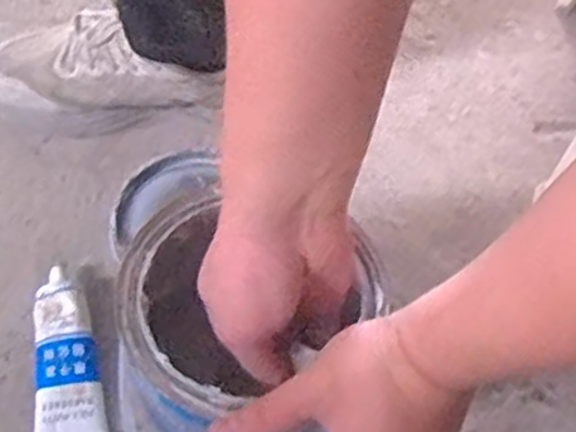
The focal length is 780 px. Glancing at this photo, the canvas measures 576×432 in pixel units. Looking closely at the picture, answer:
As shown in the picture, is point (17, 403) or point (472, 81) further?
point (472, 81)

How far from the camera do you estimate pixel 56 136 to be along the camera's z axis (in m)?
0.695

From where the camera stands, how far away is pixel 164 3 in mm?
557

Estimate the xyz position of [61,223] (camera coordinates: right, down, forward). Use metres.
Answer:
(-0.191, 0.006, 0.649)

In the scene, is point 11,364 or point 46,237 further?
point 46,237

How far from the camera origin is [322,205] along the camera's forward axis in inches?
15.08

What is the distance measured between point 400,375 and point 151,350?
0.137 meters

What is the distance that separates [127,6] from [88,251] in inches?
7.92

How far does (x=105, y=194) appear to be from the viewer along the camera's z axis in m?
0.665

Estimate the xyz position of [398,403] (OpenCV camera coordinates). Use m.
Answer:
(0.055, 0.093, 0.386)

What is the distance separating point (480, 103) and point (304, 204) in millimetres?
409

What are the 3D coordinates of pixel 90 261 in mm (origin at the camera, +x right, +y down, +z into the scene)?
(-161, 37, 628)

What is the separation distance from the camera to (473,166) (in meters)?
0.696

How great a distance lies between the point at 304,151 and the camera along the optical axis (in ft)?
1.171

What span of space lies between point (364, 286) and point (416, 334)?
0.280ft

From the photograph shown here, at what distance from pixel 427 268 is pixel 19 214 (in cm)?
34.6

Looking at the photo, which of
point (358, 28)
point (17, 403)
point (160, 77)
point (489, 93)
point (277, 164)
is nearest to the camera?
point (358, 28)

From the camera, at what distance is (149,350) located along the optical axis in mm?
428

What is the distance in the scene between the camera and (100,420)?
54.8 centimetres

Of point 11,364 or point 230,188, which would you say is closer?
point 230,188

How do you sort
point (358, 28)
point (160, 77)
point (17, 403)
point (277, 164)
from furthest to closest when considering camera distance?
1. point (160, 77)
2. point (17, 403)
3. point (277, 164)
4. point (358, 28)

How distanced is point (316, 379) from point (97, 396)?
0.748 feet

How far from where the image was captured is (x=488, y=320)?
32.0cm
